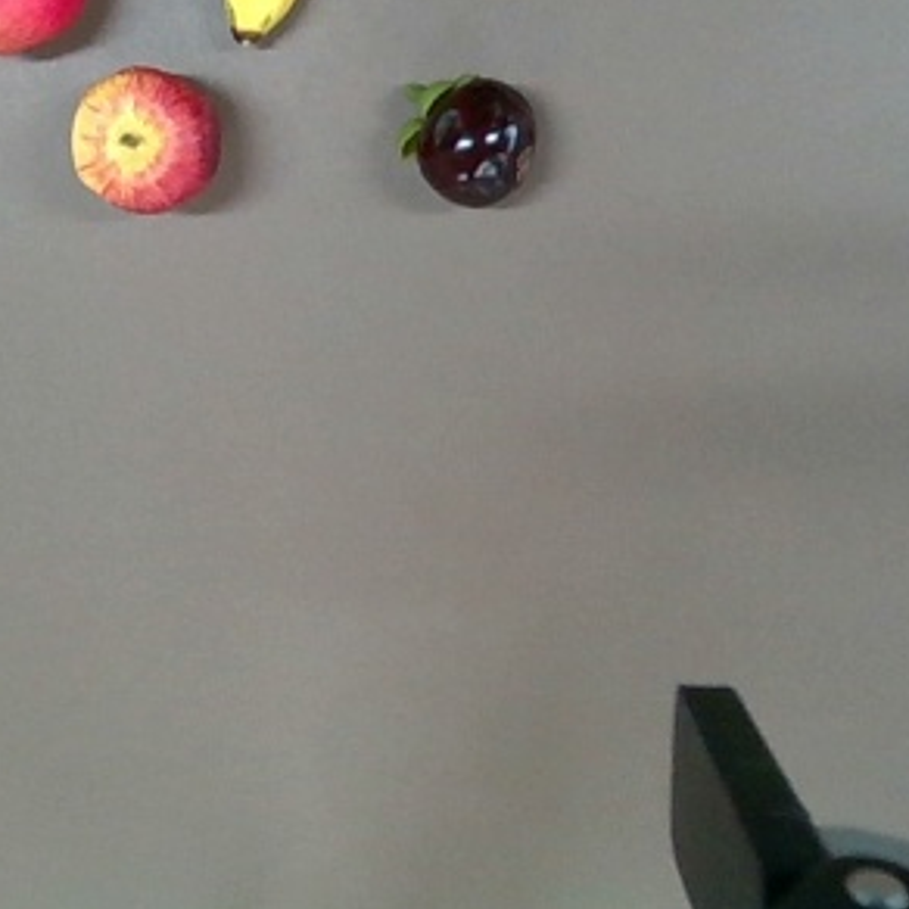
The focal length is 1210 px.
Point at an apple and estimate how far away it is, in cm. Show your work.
Location: (144, 122)
Endpoints: (146, 66), (146, 213)
Span in the image = 213 − 66 = 147 px
Real span ≈ 6.8 cm
Distance from the camera = focal length × real span ÷ span in the image = 1210 × 6.8 ÷ 147 = 56.0 cm
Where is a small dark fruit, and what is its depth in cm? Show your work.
Location: (468, 135)
Endpoints: (468, 76), (468, 207)
Span in the image = 207 − 76 = 131 px
Real span ≈ 6.2 cm
Distance from the camera = focal length × real span ÷ span in the image = 1210 × 6.2 ÷ 131 = 57.3 cm
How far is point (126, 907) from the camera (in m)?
0.696
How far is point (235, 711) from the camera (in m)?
0.671
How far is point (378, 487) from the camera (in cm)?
64.5
